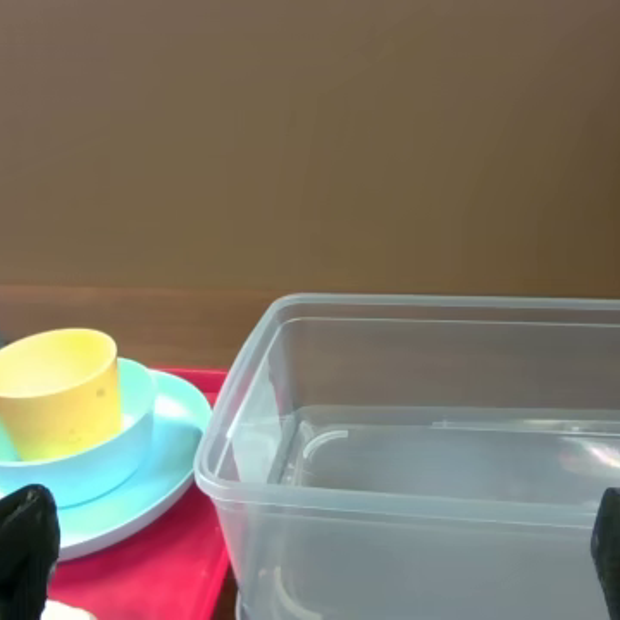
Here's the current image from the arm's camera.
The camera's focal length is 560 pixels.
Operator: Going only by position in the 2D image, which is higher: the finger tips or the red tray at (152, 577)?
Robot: The finger tips
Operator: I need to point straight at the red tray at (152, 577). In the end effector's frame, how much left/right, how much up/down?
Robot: 9.4 cm to the left; 18.5 cm down
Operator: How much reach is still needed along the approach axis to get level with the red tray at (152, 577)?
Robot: Approximately 14.0 cm
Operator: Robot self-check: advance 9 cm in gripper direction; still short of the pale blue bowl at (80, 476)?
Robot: Yes
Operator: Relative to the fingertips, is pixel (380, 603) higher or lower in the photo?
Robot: Lower
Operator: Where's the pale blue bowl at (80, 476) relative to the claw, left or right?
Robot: Left
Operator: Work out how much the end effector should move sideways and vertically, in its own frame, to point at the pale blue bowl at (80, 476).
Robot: 14.1 cm to the left; 14.7 cm down
